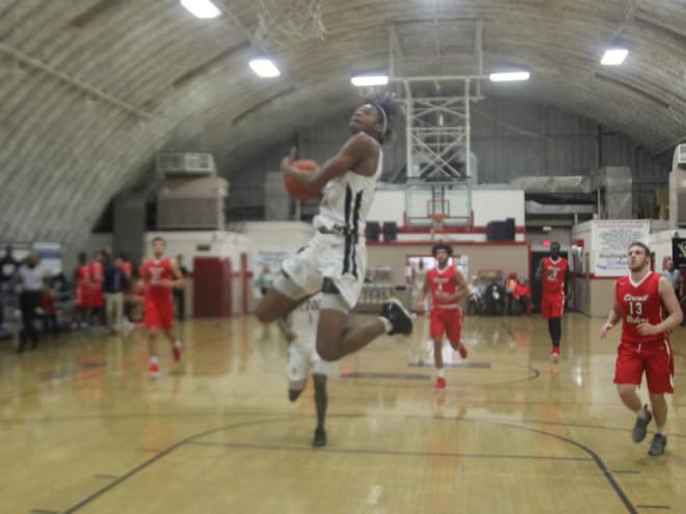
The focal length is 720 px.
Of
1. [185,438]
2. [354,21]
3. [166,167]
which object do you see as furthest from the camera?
[166,167]

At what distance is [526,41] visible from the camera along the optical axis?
15156 mm

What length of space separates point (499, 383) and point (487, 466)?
3386mm

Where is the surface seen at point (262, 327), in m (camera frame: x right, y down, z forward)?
(-1.72, 1.51, 15.36)

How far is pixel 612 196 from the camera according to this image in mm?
12523

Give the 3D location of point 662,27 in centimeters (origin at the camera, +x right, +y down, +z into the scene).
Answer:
(575, -414, 1298)

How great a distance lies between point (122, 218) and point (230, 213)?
4129 millimetres

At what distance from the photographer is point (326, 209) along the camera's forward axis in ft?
14.8

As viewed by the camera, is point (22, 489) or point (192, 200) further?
point (192, 200)

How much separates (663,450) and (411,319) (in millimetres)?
1824

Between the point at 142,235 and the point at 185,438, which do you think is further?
the point at 142,235

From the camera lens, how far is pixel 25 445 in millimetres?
4871

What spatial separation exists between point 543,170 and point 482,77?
91.6 inches

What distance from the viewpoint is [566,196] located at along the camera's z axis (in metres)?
12.7

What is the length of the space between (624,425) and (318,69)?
1317 centimetres

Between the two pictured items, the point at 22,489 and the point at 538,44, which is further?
the point at 538,44

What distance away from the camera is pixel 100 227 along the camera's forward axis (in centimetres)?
1861

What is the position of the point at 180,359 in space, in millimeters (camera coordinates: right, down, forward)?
(-2077, 1314, 9211)

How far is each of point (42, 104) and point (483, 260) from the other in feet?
36.5

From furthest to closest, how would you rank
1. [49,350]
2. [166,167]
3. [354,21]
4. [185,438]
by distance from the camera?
[166,167], [354,21], [49,350], [185,438]

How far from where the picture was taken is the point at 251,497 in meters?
3.74

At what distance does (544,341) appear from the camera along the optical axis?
12.0 m

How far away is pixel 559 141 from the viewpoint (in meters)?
14.9
